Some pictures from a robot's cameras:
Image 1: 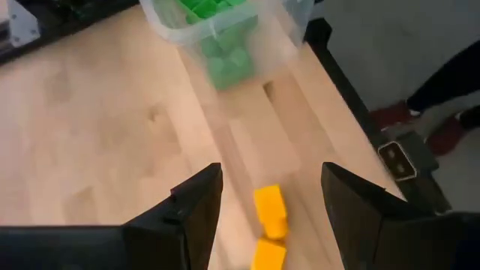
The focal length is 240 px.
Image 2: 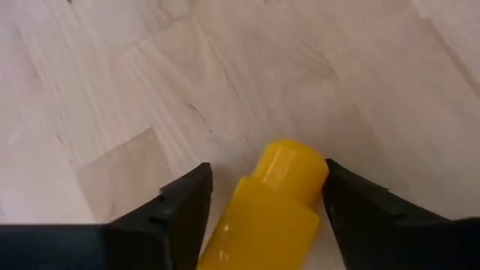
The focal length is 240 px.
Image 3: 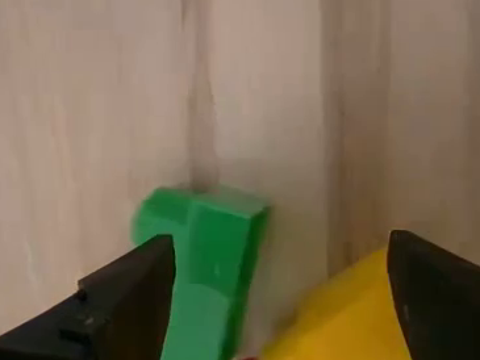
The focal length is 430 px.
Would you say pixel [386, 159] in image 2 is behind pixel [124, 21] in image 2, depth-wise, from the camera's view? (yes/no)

No.

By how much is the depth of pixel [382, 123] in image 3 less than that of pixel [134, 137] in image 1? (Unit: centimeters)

21.4 cm.

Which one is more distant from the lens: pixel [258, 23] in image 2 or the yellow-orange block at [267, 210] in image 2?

Pixel [258, 23] in image 2.

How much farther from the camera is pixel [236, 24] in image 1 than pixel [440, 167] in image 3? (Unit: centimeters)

9.7 cm.

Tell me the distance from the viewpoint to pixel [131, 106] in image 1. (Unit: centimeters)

Roughly 37.1 cm.

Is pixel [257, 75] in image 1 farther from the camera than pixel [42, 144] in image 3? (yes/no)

Yes.

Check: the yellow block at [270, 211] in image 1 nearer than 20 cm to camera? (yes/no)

No.

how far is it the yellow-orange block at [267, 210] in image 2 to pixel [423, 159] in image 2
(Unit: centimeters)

Roughly 6.5 cm.

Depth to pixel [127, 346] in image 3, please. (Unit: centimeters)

Roughly 7.3 cm.

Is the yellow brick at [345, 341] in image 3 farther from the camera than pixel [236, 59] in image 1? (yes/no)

No.

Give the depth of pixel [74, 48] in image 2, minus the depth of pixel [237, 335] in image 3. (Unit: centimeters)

-2.5 cm.

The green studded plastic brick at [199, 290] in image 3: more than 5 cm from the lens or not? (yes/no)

Yes.

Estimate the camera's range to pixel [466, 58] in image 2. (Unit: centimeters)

Roughly 9.3 cm.

